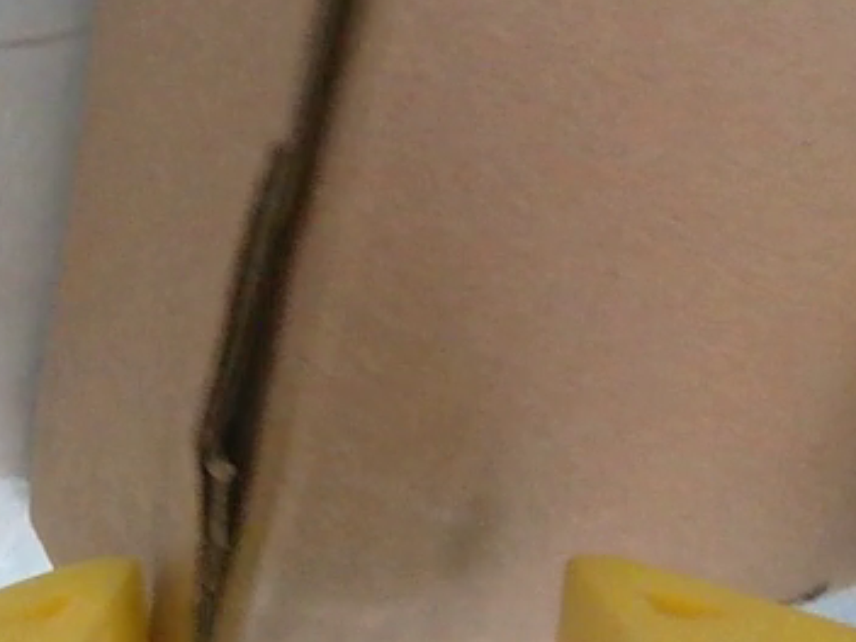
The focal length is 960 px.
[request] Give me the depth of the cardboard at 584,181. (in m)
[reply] 0.087
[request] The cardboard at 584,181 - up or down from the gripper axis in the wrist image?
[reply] up
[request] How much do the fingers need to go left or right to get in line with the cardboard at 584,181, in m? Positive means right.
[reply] 0.021
